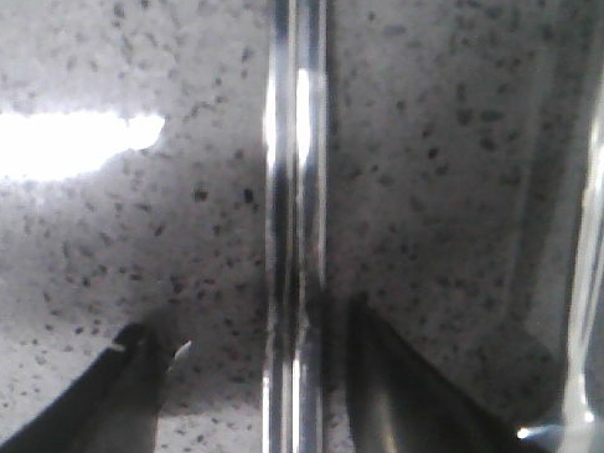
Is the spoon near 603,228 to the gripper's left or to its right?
right
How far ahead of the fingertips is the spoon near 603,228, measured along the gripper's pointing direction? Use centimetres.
1.3 centimetres
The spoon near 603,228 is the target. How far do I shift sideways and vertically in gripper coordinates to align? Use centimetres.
right 6.7 centimetres, up 2.3 centimetres
